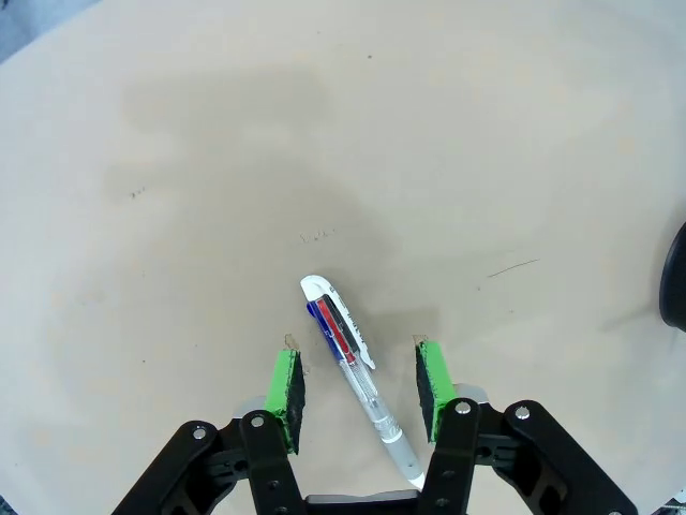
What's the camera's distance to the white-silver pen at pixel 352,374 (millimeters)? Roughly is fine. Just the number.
165
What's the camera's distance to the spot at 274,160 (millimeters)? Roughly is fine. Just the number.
143
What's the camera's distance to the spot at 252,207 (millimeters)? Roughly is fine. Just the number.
147
